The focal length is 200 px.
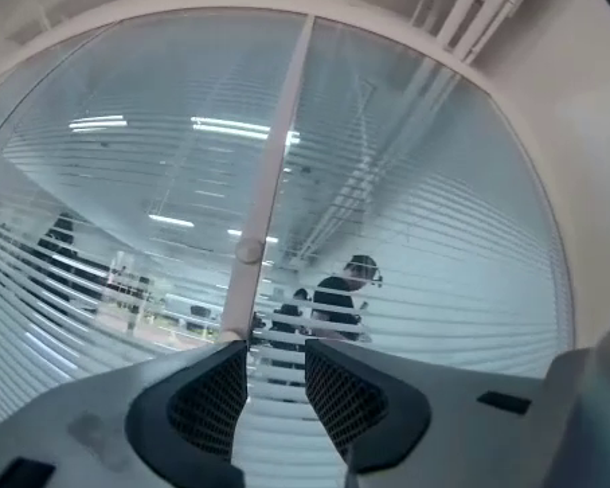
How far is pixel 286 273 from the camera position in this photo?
254 millimetres

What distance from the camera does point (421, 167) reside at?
0.399 metres

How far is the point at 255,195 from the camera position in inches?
10.10

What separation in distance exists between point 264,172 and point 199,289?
0.588ft

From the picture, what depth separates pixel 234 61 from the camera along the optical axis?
0.395 meters

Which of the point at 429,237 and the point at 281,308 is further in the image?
the point at 429,237

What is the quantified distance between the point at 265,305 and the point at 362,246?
0.161m

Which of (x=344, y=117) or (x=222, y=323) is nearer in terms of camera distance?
(x=222, y=323)

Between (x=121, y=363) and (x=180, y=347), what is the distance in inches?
3.33

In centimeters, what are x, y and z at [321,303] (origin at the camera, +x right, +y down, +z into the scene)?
(2.2, 7.5, 25.5)

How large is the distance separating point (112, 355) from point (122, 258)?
0.418 ft

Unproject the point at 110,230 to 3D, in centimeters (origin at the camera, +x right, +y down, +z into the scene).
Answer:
(-27.3, -1.9, 21.1)

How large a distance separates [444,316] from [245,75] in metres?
0.627

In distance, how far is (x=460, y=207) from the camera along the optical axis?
0.391m

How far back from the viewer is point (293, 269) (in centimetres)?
25.8

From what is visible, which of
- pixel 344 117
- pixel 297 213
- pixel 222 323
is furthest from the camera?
pixel 344 117

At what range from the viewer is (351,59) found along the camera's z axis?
0.529 metres

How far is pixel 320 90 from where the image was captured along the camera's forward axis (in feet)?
1.358

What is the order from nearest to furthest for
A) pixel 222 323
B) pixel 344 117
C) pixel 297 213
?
pixel 222 323 < pixel 297 213 < pixel 344 117

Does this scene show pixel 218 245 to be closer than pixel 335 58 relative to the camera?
Yes

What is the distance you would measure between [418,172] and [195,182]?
16.55 inches

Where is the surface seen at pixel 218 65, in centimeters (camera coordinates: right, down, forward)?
(-20.2, -45.2, 37.8)

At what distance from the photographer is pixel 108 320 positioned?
0.175 metres
